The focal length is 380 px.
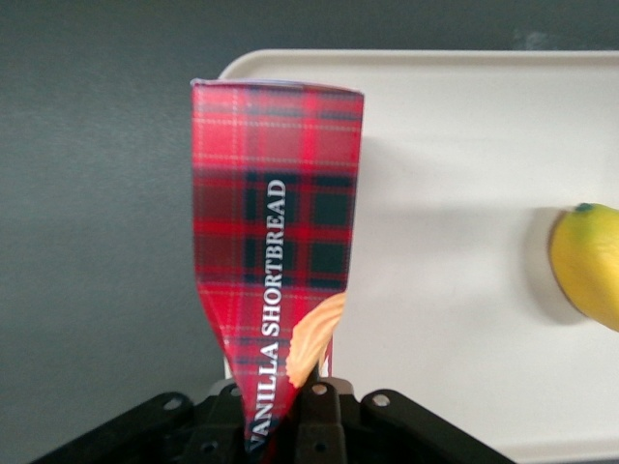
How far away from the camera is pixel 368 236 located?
0.23 m

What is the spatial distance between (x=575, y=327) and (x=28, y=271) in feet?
1.14

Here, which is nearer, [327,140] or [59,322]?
[327,140]

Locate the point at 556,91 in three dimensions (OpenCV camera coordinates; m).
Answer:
(0.149, -0.089, 0.228)

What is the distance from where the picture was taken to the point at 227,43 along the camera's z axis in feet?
0.69

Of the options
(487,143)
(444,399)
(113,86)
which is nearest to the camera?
(113,86)

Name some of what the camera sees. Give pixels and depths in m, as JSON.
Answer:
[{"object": "tray", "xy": [465, 106], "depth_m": 0.225}, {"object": "bare table", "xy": [97, 241], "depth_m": 0.219}, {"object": "box", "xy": [278, 241], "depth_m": 0.093}]

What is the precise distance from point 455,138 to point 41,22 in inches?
9.43

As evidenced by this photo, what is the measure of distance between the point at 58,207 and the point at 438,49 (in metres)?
0.24

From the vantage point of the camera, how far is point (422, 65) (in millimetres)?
219

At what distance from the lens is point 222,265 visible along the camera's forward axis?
0.09m

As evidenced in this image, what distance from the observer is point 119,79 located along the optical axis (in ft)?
0.68

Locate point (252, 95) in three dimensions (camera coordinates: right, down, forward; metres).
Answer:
(-0.014, -0.033, 0.086)

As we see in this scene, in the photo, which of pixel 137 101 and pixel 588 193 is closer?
pixel 137 101

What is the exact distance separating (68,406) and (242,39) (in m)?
0.24

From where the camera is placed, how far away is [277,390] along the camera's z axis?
9.9 cm

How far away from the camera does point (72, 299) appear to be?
0.22 meters

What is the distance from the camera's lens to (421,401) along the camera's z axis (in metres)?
0.25
